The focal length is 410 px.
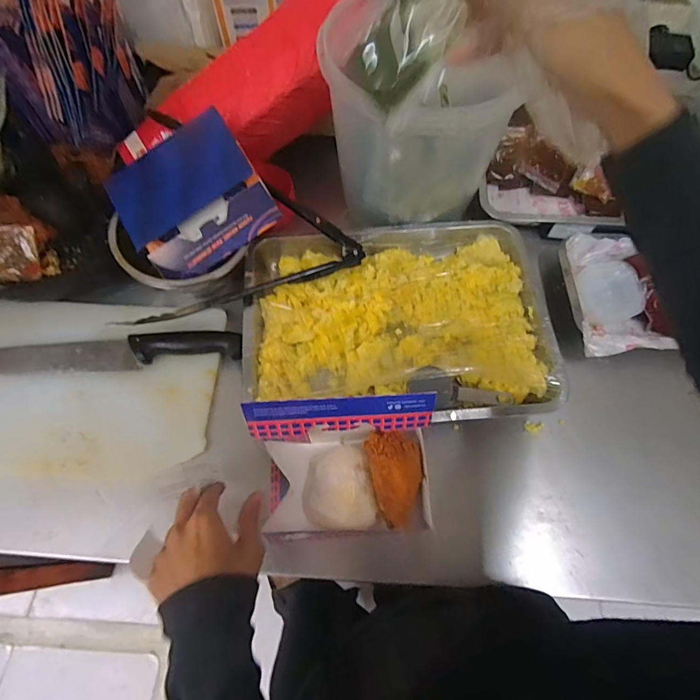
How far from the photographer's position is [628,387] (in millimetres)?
533

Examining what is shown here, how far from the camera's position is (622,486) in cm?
50.2

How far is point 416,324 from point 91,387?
0.424m

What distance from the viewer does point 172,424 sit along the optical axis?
0.517 meters

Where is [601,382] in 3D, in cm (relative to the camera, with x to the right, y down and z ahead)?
(34.1, 4.4, 54.2)

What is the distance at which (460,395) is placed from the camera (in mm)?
519

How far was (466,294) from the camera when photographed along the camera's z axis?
56.0cm

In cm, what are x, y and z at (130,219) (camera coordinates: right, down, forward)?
(-28.2, -16.8, 55.0)

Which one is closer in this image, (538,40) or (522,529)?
(538,40)

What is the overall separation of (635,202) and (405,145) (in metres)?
0.336

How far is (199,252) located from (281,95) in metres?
0.238

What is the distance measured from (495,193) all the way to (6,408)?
761mm

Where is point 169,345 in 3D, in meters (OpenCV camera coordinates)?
(-0.227, -0.005, 0.533)

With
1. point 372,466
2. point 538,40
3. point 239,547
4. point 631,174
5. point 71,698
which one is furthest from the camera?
point 71,698

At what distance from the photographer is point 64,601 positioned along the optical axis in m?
1.230

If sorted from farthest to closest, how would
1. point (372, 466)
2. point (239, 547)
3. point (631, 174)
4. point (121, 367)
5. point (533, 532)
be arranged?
point (121, 367)
point (533, 532)
point (372, 466)
point (239, 547)
point (631, 174)

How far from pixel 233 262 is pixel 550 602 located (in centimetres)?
53.4

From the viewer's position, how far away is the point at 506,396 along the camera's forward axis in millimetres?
505

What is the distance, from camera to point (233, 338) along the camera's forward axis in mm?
553

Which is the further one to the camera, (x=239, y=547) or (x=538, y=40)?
(x=239, y=547)

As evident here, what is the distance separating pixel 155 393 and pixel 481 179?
54.4 centimetres

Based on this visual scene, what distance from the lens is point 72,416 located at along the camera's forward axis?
51.8 centimetres

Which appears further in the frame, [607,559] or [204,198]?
[204,198]
